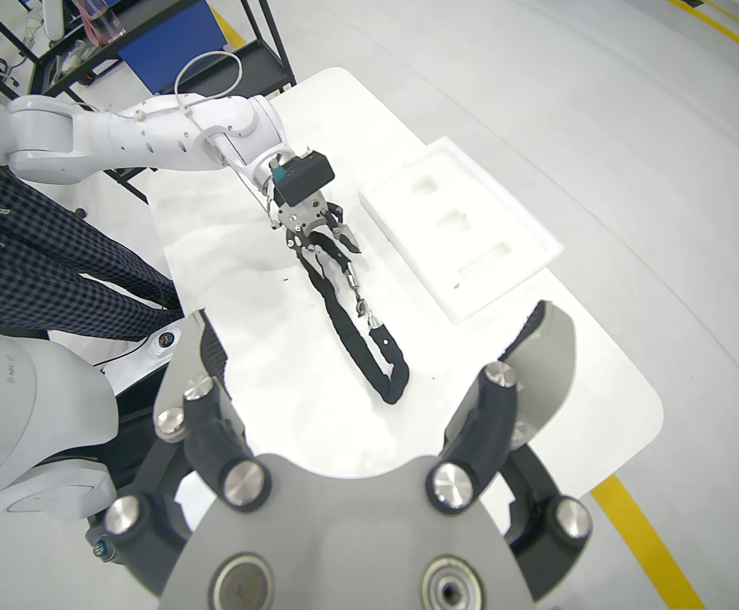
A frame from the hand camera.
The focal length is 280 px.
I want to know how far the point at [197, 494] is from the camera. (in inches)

Approximately 17.4in.

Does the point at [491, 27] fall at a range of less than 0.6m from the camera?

Nope

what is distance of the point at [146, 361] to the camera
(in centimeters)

Somewhere near 72.3cm.

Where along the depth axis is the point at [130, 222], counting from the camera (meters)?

Depth: 1.437m.

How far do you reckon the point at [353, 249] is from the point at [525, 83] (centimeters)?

About 162.6cm apart.

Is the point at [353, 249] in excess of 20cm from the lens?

Yep

